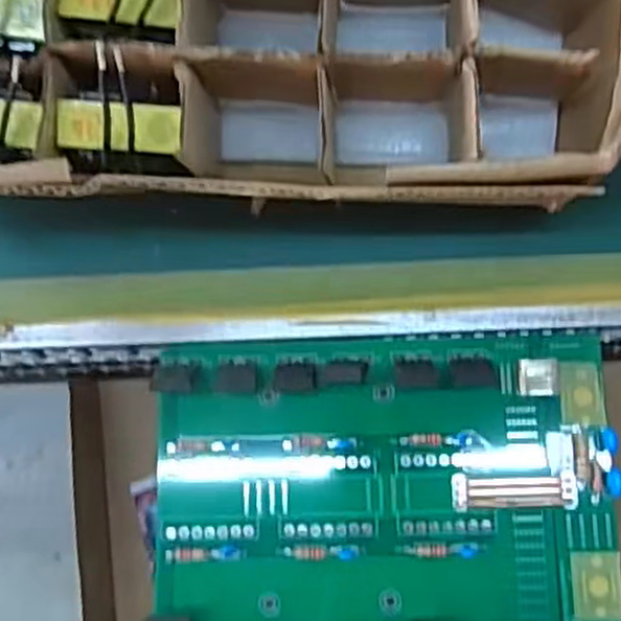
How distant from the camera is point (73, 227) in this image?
327 millimetres

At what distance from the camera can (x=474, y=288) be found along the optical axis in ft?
1.037

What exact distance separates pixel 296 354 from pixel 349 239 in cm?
5.2

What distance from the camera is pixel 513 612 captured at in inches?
11.88

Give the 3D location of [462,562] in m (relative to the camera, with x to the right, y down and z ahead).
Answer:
(0.059, 0.097, 0.305)

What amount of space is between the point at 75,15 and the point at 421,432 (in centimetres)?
20.0

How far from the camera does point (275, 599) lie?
30.8cm

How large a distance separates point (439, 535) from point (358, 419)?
55 mm

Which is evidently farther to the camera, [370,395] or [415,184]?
[370,395]

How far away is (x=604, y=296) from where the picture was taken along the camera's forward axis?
314mm

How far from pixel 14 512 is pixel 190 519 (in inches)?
6.10

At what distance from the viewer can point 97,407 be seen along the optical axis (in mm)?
421

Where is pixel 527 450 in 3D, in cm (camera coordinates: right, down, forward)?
(8.6, 5.5, 31.1)

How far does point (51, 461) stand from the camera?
0.423 meters

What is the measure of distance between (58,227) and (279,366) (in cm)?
10.6

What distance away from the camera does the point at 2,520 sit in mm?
424

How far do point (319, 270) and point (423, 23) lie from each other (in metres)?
0.115

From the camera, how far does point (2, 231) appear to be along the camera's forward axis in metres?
0.328

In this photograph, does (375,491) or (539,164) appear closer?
(539,164)

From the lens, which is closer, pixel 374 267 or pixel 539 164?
pixel 539 164

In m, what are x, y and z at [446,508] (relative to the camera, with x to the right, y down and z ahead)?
(0.054, 0.078, 0.310)
